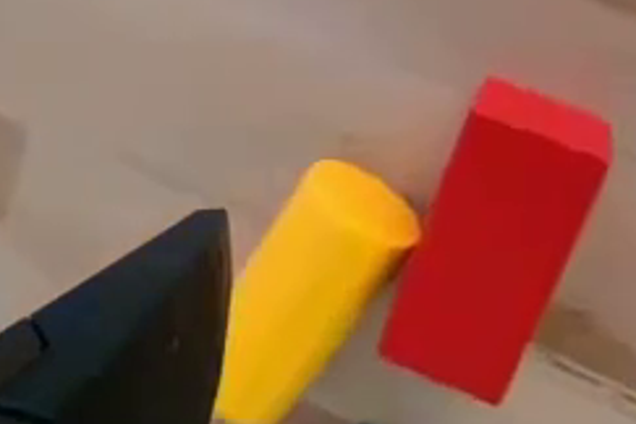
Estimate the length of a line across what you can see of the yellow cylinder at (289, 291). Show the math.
Physical size ≈ 2.8 cm
Edge pixels: (246, 261), (349, 334)
Apparent size = √((349 − 246)² + (334 − 261)²) = 126 px
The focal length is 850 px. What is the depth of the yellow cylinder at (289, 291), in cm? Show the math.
Distance = focal length × physical size / apparent size = 850 × 2.8 / 126 = 18.9 cm
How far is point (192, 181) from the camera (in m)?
0.219
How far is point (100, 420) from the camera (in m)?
0.067
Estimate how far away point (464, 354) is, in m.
0.181
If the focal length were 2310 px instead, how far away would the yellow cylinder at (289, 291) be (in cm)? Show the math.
Distance = focal length × physical size / apparent size = 2310 × 2.8 / 126 = 51.3 cm
